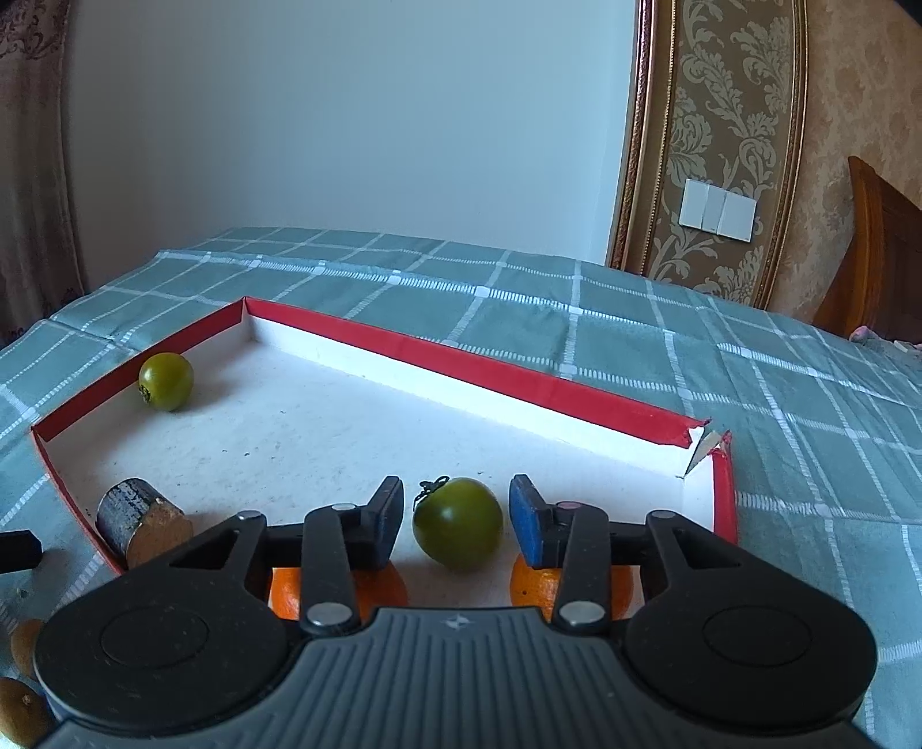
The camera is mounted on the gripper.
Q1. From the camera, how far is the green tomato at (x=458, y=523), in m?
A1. 0.148 m

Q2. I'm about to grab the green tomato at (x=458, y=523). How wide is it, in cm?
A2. 3.4 cm

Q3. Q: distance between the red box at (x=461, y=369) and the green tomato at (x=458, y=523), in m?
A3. 0.108 m

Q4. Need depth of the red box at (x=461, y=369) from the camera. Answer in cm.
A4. 23.9 cm

